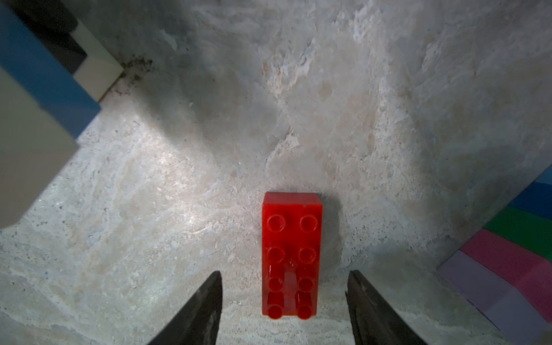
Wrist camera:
**Question:** Report the depth value at the loose red oblong brick at [291, 247]. Roughly is fine. Spell it out.
**Answer:** ten centimetres

